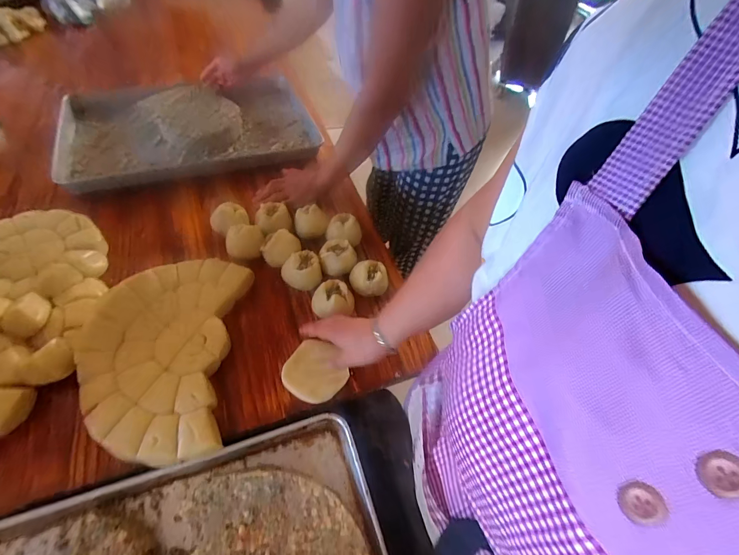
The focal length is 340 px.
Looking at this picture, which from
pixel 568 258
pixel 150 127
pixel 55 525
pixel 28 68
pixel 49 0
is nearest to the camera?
pixel 568 258

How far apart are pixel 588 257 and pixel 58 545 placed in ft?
2.268

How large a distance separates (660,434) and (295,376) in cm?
48.2

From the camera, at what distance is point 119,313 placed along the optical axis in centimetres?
53.5

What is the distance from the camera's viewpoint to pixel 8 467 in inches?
18.61

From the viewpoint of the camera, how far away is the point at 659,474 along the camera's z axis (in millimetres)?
143

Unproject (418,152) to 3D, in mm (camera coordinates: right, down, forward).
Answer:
(123, -314, 846)

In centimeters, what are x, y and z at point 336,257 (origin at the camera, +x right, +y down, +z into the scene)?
(-6.5, -3.9, 66.3)

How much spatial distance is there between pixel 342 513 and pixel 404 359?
0.790ft

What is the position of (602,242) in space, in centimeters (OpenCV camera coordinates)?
(11.8, -1.7, 17.1)

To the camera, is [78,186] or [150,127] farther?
[150,127]

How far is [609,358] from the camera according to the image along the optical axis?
16.1cm

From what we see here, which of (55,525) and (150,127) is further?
(150,127)

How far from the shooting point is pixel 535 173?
0.219 metres

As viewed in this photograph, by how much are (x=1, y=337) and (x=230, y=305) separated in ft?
1.087

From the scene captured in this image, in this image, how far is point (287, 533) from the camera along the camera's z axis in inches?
17.28

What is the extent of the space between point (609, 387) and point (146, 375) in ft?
1.886

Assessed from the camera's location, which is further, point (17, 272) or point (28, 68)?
point (28, 68)

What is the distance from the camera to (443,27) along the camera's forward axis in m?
0.612

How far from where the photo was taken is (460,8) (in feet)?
2.021

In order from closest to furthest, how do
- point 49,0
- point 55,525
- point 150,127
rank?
point 55,525, point 150,127, point 49,0

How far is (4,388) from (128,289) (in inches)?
7.93

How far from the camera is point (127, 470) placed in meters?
0.469
